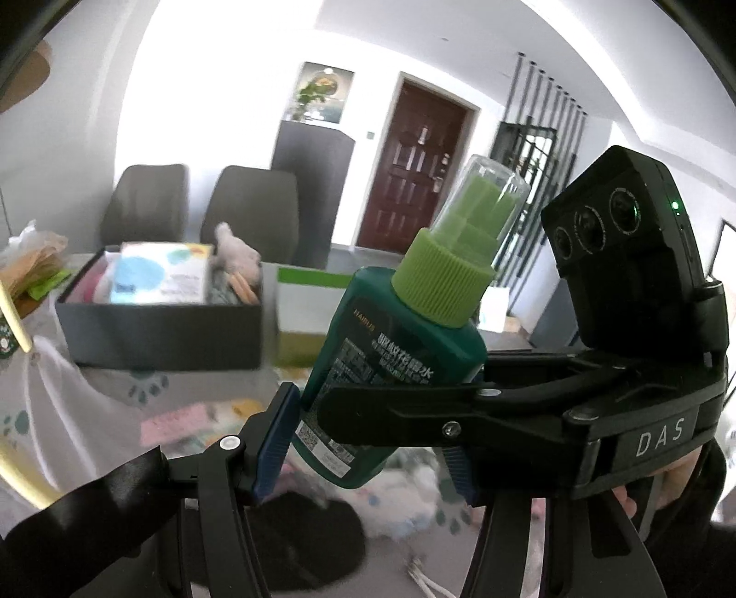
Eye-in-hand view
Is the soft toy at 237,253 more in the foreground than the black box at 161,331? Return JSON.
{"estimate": false}
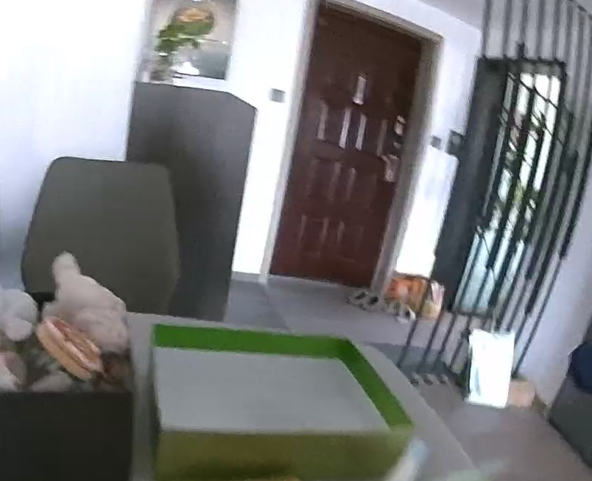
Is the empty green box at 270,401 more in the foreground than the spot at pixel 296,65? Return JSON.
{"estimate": true}
